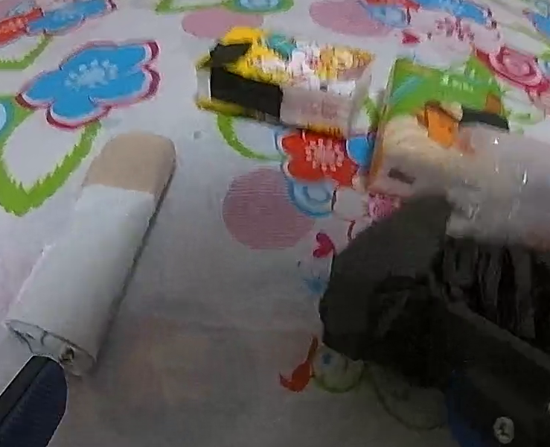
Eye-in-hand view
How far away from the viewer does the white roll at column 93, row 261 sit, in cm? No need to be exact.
approx. 13 centimetres
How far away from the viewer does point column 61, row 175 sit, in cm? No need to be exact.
approx. 18 centimetres
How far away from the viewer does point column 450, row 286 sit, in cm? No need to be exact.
approx. 10 centimetres
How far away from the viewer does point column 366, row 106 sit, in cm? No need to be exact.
approx. 21 centimetres
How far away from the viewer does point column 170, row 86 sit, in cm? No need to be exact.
approx. 22 centimetres
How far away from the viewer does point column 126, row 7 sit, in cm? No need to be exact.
approx. 30 centimetres
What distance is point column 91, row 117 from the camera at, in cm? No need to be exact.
approx. 21 centimetres
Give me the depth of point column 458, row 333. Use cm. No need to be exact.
approx. 9 centimetres
